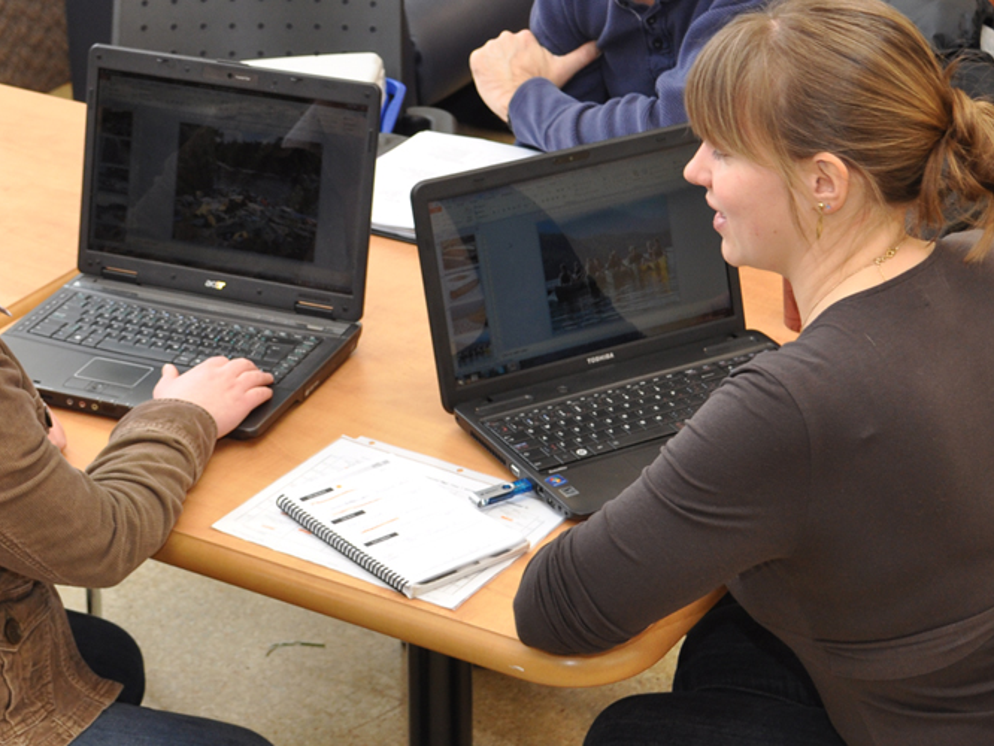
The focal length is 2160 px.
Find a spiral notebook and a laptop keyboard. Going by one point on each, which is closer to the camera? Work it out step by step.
Spiral notebook: pixel (402, 527), depth ≈ 214.3 cm
Laptop keyboard: pixel (169, 333), depth ≈ 244.5 cm
Compare the depths: 214.3 < 244.5
Closer to the camera: spiral notebook
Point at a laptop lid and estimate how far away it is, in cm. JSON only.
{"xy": [570, 266], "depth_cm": 233.8}
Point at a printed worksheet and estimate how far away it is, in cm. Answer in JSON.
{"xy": [360, 460], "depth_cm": 225.5}
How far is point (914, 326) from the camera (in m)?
1.942
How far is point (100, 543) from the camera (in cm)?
205.0
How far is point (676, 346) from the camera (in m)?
2.407
